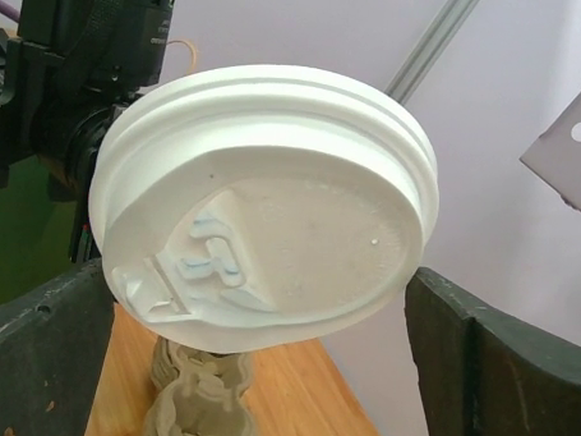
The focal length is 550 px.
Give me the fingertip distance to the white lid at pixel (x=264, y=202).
That's about 3.8 centimetres.
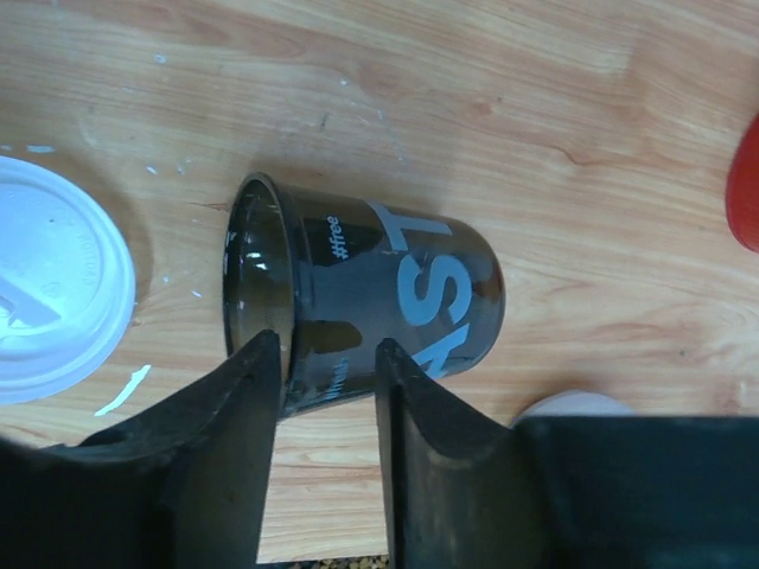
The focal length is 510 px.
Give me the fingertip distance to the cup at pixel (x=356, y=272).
That's about 2.4 centimetres.
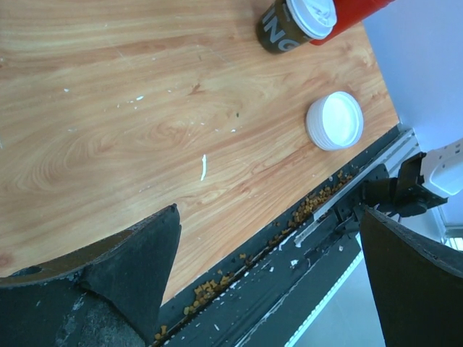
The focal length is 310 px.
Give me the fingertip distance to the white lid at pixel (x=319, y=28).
That's about 35.5 centimetres.
